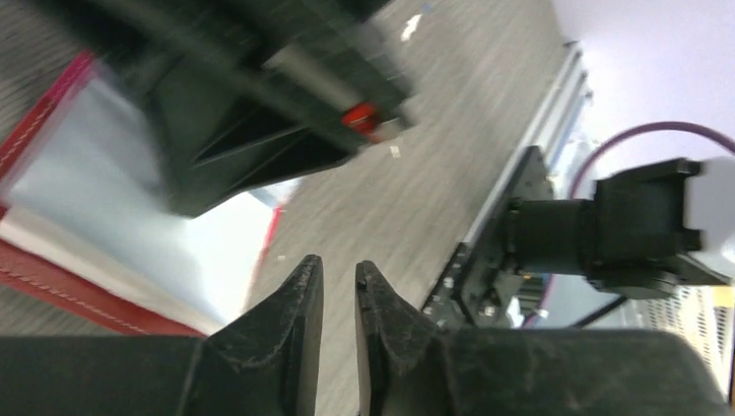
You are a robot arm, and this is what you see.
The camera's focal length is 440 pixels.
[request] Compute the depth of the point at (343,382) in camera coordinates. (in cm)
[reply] 24.7 cm
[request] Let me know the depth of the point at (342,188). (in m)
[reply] 0.251 m
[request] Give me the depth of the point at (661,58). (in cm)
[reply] 53.3 cm
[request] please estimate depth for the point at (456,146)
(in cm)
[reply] 34.5 cm
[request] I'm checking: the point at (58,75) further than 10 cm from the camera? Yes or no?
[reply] Yes
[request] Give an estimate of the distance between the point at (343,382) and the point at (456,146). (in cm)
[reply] 19.4 cm
